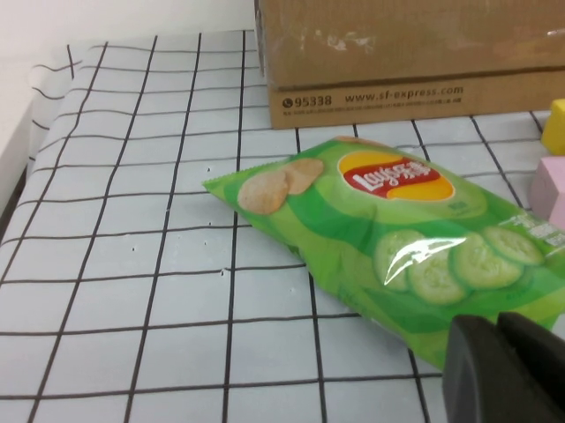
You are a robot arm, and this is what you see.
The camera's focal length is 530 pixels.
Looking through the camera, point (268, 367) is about 11 in away.
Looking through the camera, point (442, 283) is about 9 in away.
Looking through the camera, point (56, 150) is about 18 in away.
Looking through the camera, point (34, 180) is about 17 in away.
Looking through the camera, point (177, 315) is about 13 in away.
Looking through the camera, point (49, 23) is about 24 in away.
